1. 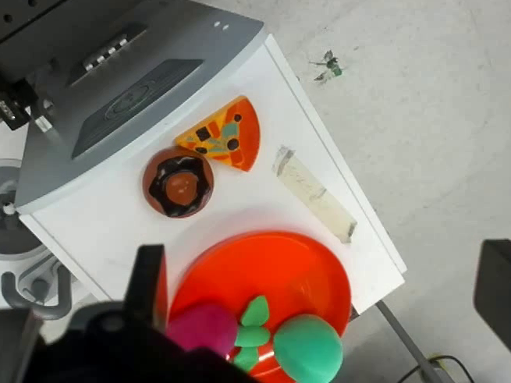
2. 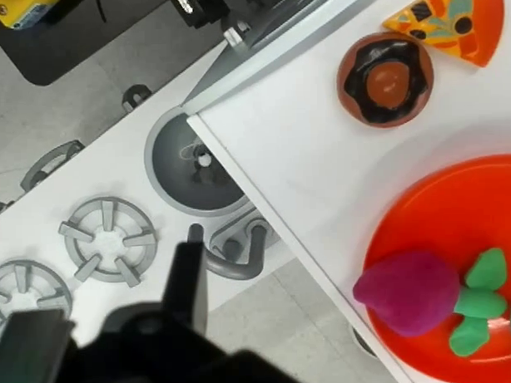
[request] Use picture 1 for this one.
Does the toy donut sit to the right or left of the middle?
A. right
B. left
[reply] B. left
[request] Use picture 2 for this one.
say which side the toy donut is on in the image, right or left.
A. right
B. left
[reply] A. right
